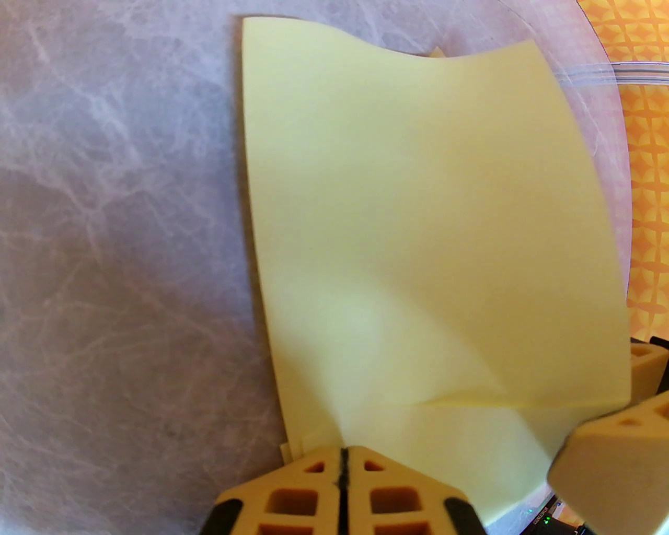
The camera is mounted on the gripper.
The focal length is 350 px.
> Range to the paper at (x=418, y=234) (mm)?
90 mm, roughly.
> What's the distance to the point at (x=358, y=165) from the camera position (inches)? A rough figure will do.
Estimated at 3 in.
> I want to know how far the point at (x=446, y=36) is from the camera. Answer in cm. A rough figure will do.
That's 10 cm.
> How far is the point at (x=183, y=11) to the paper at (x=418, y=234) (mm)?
Roughly 81 mm.
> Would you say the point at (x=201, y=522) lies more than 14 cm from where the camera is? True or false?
false
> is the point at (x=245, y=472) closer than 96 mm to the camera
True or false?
true
